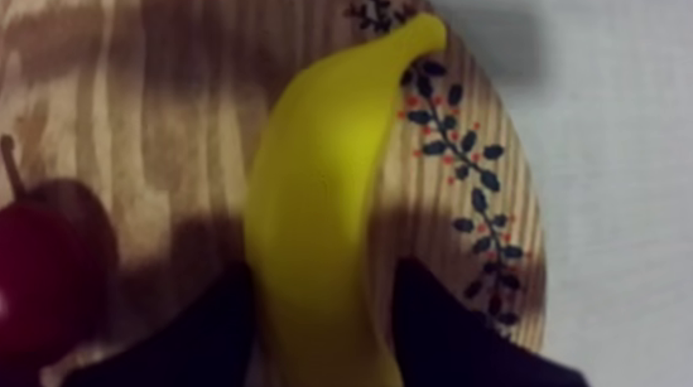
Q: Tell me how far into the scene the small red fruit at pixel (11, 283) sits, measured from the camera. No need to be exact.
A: 10 cm, roughly.
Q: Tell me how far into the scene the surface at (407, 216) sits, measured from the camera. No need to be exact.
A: 15 cm, roughly.
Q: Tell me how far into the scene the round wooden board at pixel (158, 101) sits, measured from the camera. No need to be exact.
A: 14 cm, roughly.
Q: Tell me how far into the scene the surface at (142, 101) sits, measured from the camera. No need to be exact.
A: 14 cm, roughly.
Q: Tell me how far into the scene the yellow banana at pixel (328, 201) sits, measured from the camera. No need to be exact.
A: 12 cm, roughly.
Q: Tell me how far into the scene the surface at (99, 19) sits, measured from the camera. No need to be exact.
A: 13 cm, roughly.
